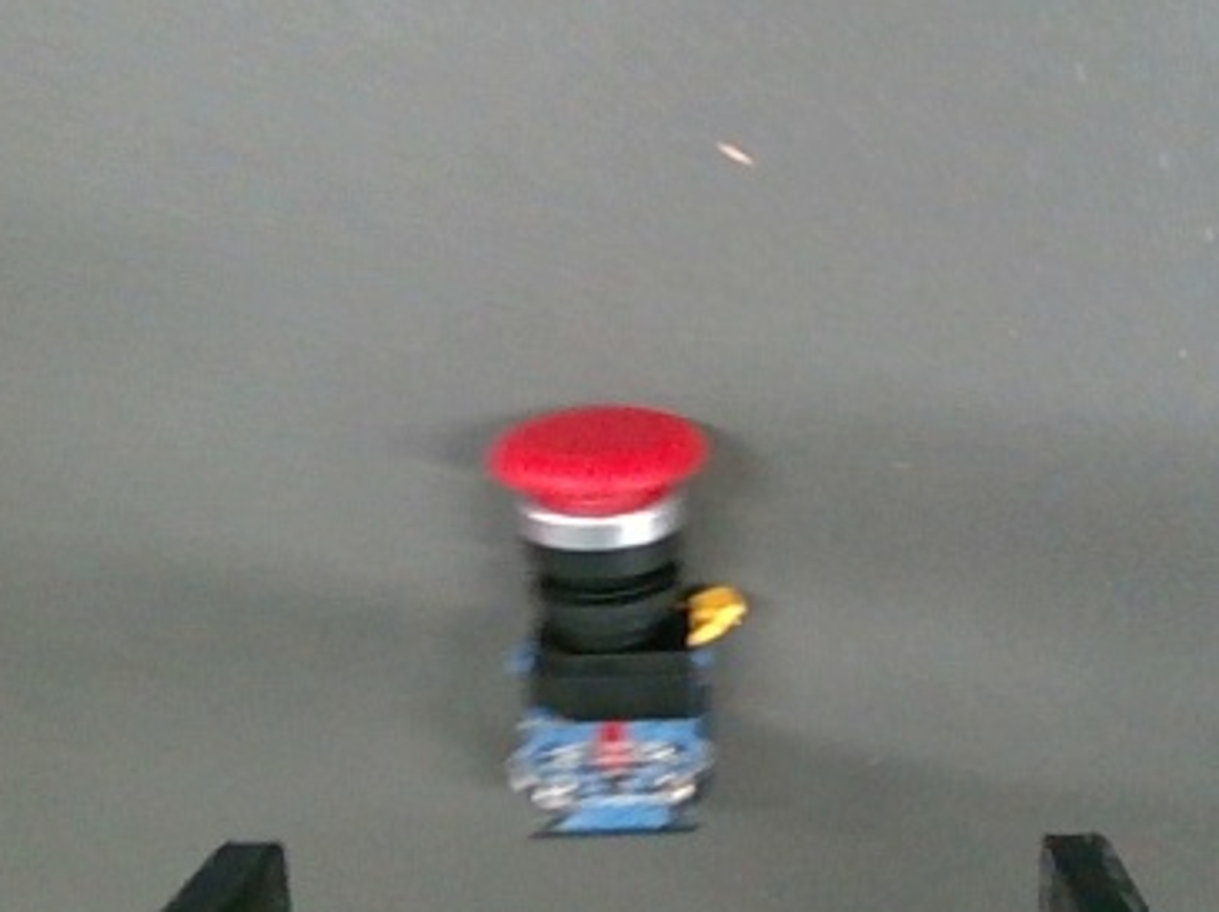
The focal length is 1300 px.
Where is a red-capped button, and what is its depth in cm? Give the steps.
Location: (612, 456)
Edges: (489, 462), (703, 462)
Size in the image = 703 - 489 = 214 px
Real size ≈ 3.9 cm
Distance from the camera = focal length × real size / size in the image = 1300 × 3.9 / 214 = 23.7 cm
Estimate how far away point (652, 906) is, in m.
0.283
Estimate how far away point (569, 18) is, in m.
0.237
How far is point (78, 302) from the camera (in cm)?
24.7
